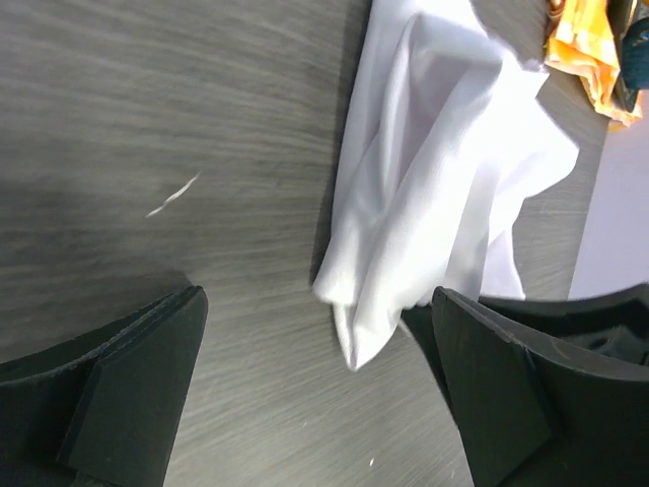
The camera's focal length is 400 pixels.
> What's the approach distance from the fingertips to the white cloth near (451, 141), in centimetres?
approximately 5.7 cm
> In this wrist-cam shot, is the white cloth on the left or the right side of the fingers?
right
